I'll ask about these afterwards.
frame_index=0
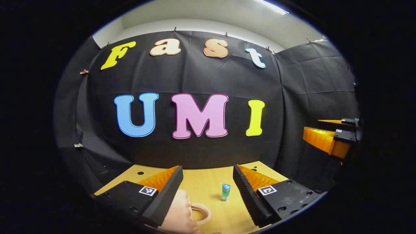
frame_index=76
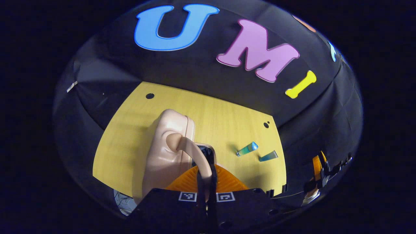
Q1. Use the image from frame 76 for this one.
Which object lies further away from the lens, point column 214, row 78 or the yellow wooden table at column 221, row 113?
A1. yellow wooden table at column 221, row 113

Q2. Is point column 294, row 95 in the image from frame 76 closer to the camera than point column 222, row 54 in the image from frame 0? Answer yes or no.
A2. Yes

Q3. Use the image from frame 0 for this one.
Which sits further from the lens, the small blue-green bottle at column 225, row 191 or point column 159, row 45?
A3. point column 159, row 45

